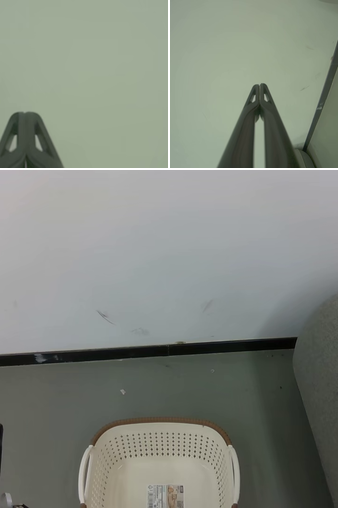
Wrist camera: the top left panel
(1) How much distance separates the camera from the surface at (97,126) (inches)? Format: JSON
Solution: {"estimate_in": 25.5}
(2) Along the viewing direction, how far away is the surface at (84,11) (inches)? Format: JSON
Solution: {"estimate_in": 19.6}
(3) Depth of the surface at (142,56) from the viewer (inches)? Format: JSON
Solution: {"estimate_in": 22.0}
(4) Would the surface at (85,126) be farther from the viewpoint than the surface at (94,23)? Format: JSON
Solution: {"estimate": true}
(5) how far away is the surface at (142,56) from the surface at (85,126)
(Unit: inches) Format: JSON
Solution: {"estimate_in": 8.7}
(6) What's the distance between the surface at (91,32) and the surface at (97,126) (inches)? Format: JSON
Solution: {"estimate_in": 9.8}
